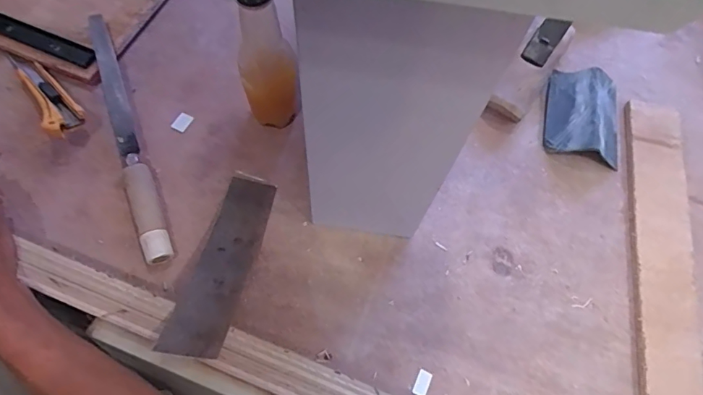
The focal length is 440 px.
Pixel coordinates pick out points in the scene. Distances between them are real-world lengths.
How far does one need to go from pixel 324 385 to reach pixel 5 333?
0.246 metres

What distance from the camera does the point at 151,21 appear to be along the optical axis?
581 millimetres

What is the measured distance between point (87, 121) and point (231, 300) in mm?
273

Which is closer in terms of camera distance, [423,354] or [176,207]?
[423,354]

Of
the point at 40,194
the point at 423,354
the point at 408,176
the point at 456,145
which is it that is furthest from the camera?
the point at 40,194

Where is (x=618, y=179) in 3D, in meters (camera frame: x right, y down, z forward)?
(0.307, -0.021, 0.510)

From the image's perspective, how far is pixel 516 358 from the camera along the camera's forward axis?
16.79 inches

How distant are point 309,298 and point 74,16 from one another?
0.475 metres

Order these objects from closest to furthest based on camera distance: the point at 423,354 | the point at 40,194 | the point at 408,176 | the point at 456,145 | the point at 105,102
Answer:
the point at 456,145 < the point at 408,176 < the point at 423,354 < the point at 40,194 < the point at 105,102

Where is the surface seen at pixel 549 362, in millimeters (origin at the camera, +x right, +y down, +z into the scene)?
(190, 158, 426)

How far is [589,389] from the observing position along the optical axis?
41.8 centimetres

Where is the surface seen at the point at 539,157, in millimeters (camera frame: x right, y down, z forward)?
(222, -48, 525)

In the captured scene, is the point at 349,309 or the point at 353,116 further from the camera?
the point at 349,309

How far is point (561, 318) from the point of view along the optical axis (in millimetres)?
445

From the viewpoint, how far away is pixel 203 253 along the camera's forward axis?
440 millimetres

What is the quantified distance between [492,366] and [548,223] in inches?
6.63

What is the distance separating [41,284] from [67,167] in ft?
0.502

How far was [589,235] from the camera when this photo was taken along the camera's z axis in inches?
19.00

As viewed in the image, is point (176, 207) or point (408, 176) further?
point (176, 207)

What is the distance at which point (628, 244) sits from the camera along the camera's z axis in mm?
477

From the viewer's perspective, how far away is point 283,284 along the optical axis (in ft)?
1.460

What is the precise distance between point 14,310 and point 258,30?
300 millimetres

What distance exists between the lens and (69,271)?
0.396m
